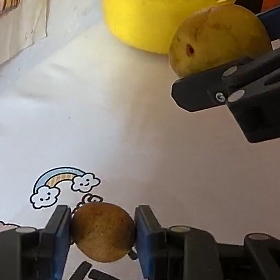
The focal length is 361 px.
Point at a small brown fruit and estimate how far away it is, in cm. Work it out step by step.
Pixel: (102, 237)
Endpoints: (90, 259), (114, 204)
Apparent size = √((114 − 90)² + (259 − 204)²) = 60 px
Actual size ≈ 2.5 cm
Distance = focal length × actual size ÷ apparent size = 361 × 2.5 ÷ 60 = 15.0 cm
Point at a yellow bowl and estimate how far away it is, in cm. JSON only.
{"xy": [147, 15], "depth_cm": 40.9}
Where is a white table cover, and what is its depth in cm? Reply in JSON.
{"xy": [196, 141], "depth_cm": 33.5}
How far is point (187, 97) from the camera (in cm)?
18.0
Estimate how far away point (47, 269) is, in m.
0.106
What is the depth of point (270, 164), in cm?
30.9
